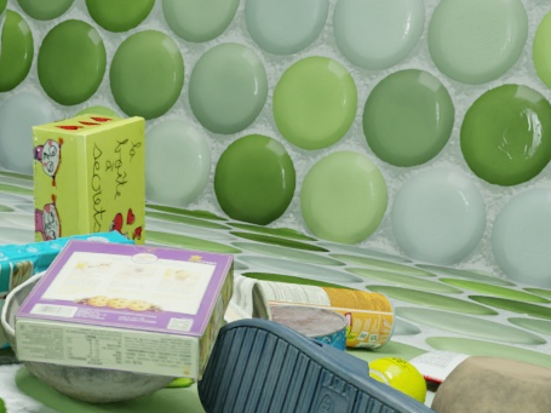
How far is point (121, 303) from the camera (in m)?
0.858
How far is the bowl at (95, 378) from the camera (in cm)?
94.2
